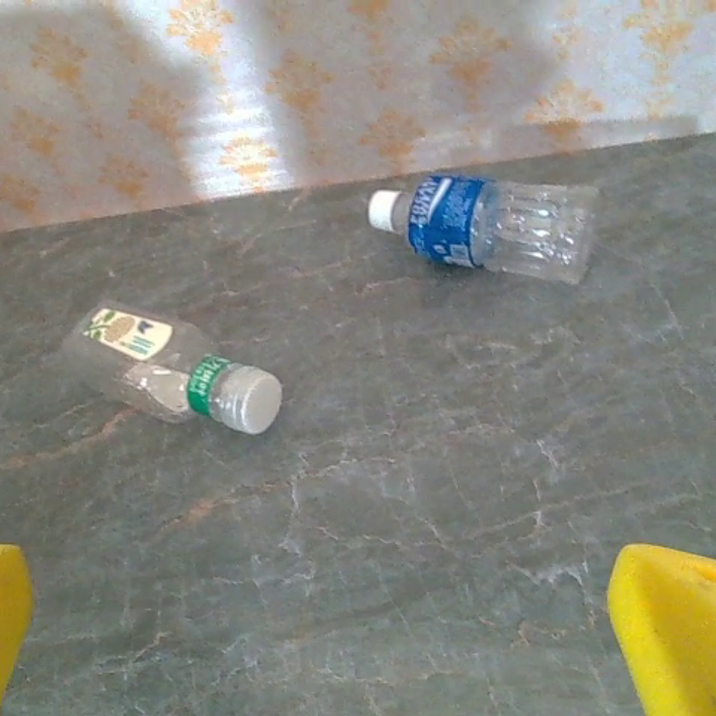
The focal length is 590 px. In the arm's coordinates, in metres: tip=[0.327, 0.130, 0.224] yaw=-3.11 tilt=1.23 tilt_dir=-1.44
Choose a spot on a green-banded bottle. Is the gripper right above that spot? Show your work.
Green-banded bottle: pixel (170, 372)
Going straight down, the gripper lands: below the picture
Error right in the picture ≈ -0.140 m
Error up in the picture ≈ 0.211 m
Picture right, in the arm's axes = (cos(yaw), sin(yaw)) = (cos(-3.11), sin(-3.11)) = (-1.000, -0.032)
Picture up, in the arm's axes = (-sin(yaw), cos(yaw)) = (0.032, -1.000)
Move = error right * picture right + error up * picture up = -0.140 * (-1.000, -0.032) + 0.211 * (0.032, -1.000) = (0.147, -0.207) m
Target = tip + move = (0.327, 0.130) + (0.147, -0.207) = (0.474, -0.077) m
Length of the move = sqrt(0.147^2 + (-0.207)^2) = 0.254 m
Lined up (within 0.02 m)? 0.254 >= 0.02, so no
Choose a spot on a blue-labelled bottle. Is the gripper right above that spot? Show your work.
Blue-labelled bottle: pixel (491, 224)
Going straight down, the gripper lands: below the picture
Error right in the picture ≈ 0.077 m
Error up in the picture ≈ 0.289 m
Picture right, in the arm's axes = (cos(yaw), sin(yaw)) = (cos(-3.11), sin(-3.11)) = (-1.000, -0.032)
Picture up, in the arm's axes = (-sin(yaw), cos(yaw)) = (0.032, -1.000)
Move = error right * picture right + error up * picture up = 0.077 * (-1.000, -0.032) + 0.289 * (0.032, -1.000) = (-0.068, -0.291) m
Target = tip + move = (0.327, 0.130) + (-0.068, -0.291) = (0.259, -0.161) m
Length of the move = sqrt((-0.068)^2 + (-0.291)^2) = 0.299 m
Lined up (within 0.02 m)? 0.299 >= 0.02, so no
